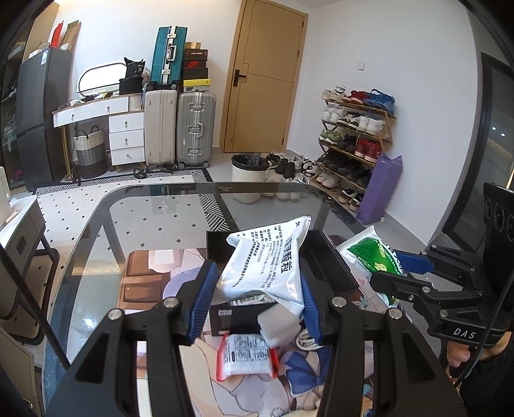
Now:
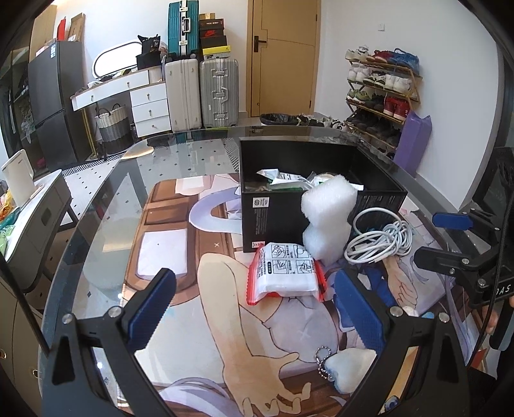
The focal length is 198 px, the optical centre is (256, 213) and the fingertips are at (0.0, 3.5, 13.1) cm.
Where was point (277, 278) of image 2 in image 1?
[239, 364]
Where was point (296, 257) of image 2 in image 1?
[254, 346]
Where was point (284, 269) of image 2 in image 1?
[245, 358]
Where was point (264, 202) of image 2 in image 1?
[228, 312]
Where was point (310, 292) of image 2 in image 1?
[265, 373]
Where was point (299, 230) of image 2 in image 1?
[257, 326]
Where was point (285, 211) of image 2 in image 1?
[246, 315]
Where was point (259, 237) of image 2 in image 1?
[224, 329]
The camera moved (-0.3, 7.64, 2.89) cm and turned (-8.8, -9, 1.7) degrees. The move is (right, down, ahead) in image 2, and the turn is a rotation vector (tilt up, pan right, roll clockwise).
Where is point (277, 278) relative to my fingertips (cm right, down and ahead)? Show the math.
Match in image 1: (239, 364)
Lens distortion: too large to triangulate
Depth ≈ 14.9 cm
Right of the camera ≈ 1.7 cm
Down from the camera ≈ 5.1 cm
From the fingertips = (right, down, depth) − fingertips = (1.7, 5.1, 14.9) − (0.0, 3.5, 13.1) = (1.7, 1.6, 1.8) cm
Would the fingertips close on that exact spot? no
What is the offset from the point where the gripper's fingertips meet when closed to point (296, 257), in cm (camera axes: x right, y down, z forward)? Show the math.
Match in image 1: (254, 346)
Lens distortion: too large to triangulate
Depth ≈ 16.7 cm
Right of the camera ≈ 3.5 cm
Down from the camera ≈ 3.8 cm
From the fingertips = (right, down, depth) − fingertips = (3.5, 3.8, 16.7) − (0.0, 3.5, 13.1) = (3.5, 0.3, 3.6) cm
Would the fingertips close on that exact spot? no
